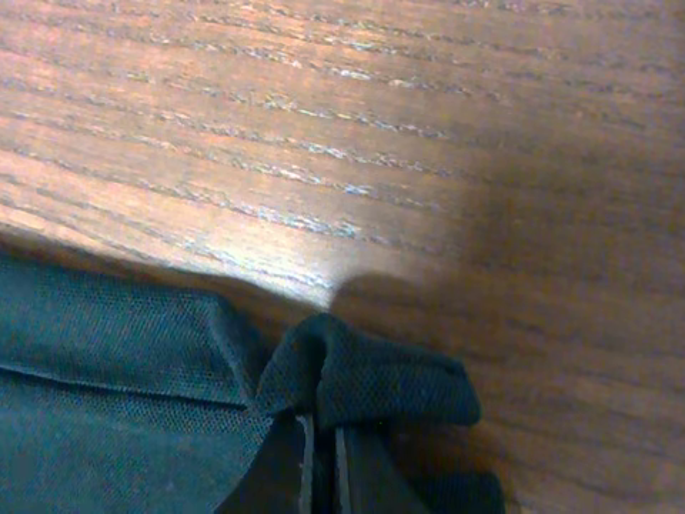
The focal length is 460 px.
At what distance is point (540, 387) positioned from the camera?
93 millimetres

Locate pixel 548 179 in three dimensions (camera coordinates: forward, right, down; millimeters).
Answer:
(89, 39, -15)

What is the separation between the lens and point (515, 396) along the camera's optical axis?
94 millimetres

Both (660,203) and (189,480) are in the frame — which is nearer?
(660,203)

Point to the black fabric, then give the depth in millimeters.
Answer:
(367, 379), 89 millimeters

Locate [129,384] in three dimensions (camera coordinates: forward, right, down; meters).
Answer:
(0.108, -0.050, 0.030)

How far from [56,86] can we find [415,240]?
94mm

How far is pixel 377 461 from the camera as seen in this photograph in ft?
0.21

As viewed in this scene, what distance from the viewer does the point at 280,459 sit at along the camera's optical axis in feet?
0.21

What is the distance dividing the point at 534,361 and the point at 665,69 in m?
0.06

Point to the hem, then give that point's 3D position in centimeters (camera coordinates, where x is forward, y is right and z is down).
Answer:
(46,343), at (11.0, -7.3, 2.1)

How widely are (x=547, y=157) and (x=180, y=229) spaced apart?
0.08 metres

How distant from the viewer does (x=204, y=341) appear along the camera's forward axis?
10.2 centimetres

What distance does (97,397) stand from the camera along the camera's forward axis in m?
0.11

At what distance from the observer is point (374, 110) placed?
0.10 metres

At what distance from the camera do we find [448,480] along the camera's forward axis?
0.315 feet

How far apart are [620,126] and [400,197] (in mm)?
42

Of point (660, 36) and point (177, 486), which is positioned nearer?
point (660, 36)

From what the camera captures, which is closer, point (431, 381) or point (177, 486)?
point (431, 381)
